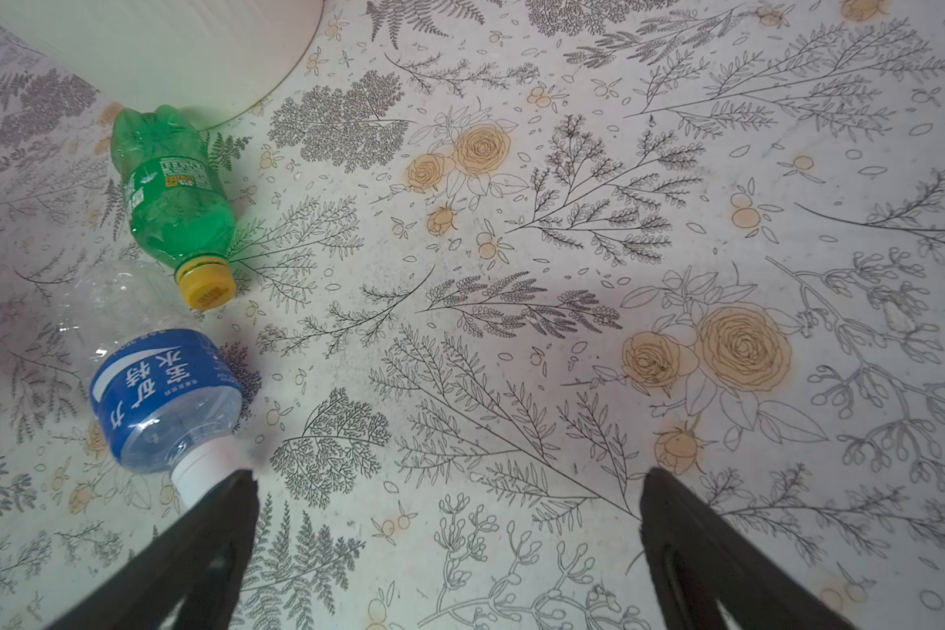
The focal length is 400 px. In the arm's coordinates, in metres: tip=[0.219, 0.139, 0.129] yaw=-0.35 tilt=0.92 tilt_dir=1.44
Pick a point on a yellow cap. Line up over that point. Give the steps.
Yellow cap: at (203, 279)
Where the gripper would land: (510, 475)
Offset right in the image ≈ -0.177 m
Offset up in the image ≈ 0.103 m
Image right, in the arm's axes = (cos(yaw), sin(yaw)) = (cos(-0.35), sin(-0.35)) = (0.939, -0.343)
Image up, in the arm's axes = (-sin(yaw), cos(yaw)) = (0.343, 0.939)
Move = offset right * image right + offset up * image up = -0.177 * (0.939, -0.343) + 0.103 * (0.343, 0.939) = (-0.131, 0.157) m
Goal = tip + move = (0.219, 0.139) + (-0.131, 0.157) = (0.088, 0.296) m
Distance to move = sqrt((-0.131)^2 + 0.157^2) = 0.204 m
Lined up before moving (within 0.02 m)? 0.204 >= 0.02, so no
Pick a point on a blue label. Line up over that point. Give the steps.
Blue label: at (164, 364)
Where the gripper would land: (510, 475)
Offset right in the image ≈ -0.172 m
Offset up in the image ≈ 0.050 m
Image right, in the arm's axes = (cos(yaw), sin(yaw)) = (cos(-0.35), sin(-0.35)) = (0.939, -0.343)
Image up, in the arm's axes = (-sin(yaw), cos(yaw)) = (0.343, 0.939)
Move = offset right * image right + offset up * image up = -0.172 * (0.939, -0.343) + 0.050 * (0.343, 0.939) = (-0.144, 0.106) m
Goal = tip + move = (0.219, 0.139) + (-0.144, 0.106) = (0.075, 0.245) m
Distance to move = sqrt((-0.144)^2 + 0.106^2) = 0.179 m
Lined up before moving (within 0.02 m)? 0.179 >= 0.02, so no
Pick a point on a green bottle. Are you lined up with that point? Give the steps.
Green bottle: at (184, 222)
Where the gripper would land: (510, 475)
Offset right in the image ≈ -0.194 m
Offset up in the image ≈ 0.138 m
Image right, in the arm's axes = (cos(yaw), sin(yaw)) = (cos(-0.35), sin(-0.35)) = (0.939, -0.343)
Image up, in the arm's axes = (-sin(yaw), cos(yaw)) = (0.343, 0.939)
Move = offset right * image right + offset up * image up = -0.194 * (0.939, -0.343) + 0.138 * (0.343, 0.939) = (-0.135, 0.196) m
Goal = tip + move = (0.219, 0.139) + (-0.135, 0.196) = (0.084, 0.335) m
Distance to move = sqrt((-0.135)^2 + 0.196^2) = 0.238 m
Lined up (within 0.02 m)? 0.238 >= 0.02, so no
